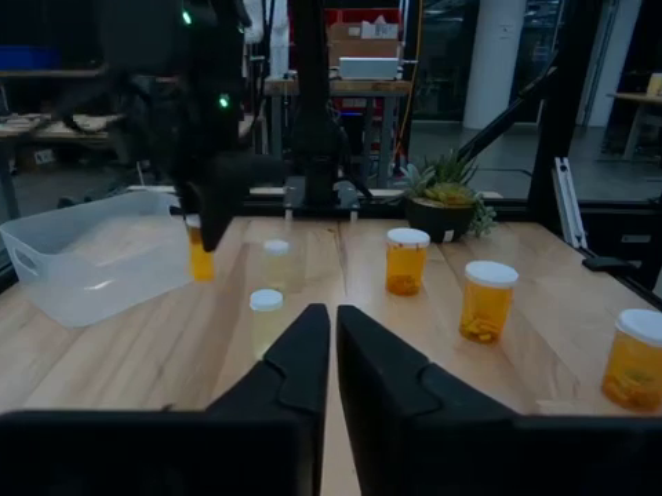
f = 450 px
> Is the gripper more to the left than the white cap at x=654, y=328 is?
Yes.
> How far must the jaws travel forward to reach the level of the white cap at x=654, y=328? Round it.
7 in.
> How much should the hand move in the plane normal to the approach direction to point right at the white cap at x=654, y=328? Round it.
10 in right; 4 in down.
